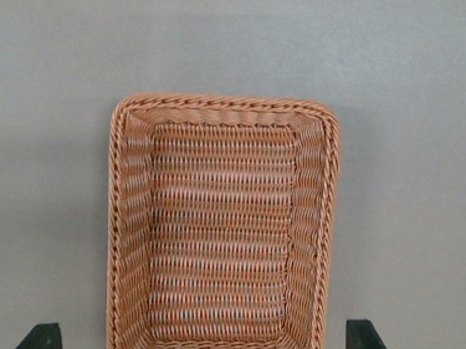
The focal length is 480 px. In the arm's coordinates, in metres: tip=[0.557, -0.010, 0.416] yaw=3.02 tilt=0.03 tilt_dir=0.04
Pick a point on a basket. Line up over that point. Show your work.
Basket: pixel (224, 180)
Spot straight below the gripper: (233, 164)
Error right in the picture ≈ -0.011 m
Error up in the picture ≈ -0.019 m
Picture right, in the arm's axes = (cos(yaw), sin(yaw)) = (cos(3.02), sin(3.02)) = (-0.993, 0.121)
Picture up, in the arm's axes = (-sin(yaw), cos(yaw)) = (-0.121, -0.993)
Move = error right · picture right + error up · picture up = -0.011 · (-0.993, 0.121) + (-0.019) · (-0.121, -0.993) = (0.013, 0.018) m
New position = tip + move = (0.557, -0.010) + (0.013, 0.018) = (0.570, 0.008) m
Distance to move = √(0.013² + 0.018²) = 0.022 m
Already lined up (within 0.02 m)? 0.022 ≥ 0.02, so no
